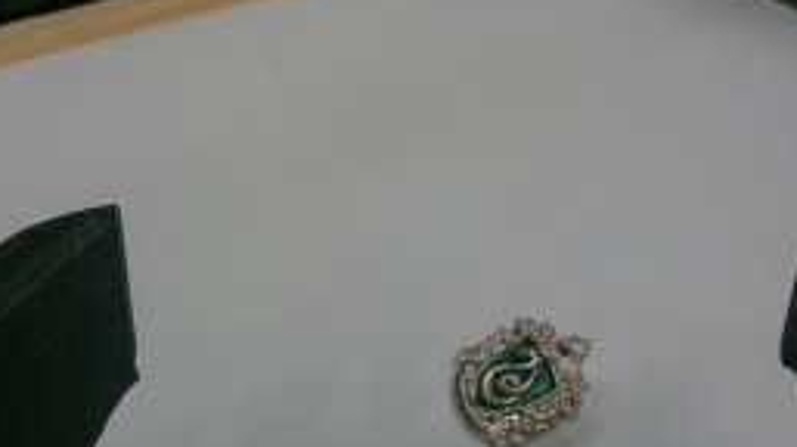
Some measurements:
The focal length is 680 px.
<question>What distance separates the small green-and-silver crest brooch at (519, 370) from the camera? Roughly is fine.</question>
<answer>The camera is 19 cm from the small green-and-silver crest brooch at (519, 370).</answer>
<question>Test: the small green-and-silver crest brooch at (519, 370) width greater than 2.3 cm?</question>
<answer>Yes.</answer>
